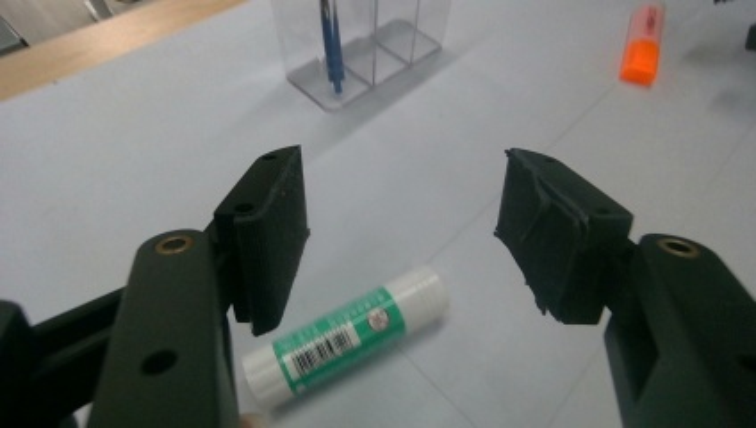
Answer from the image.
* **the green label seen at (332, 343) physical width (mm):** 23
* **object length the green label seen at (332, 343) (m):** 0.056
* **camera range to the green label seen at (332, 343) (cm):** 16.8
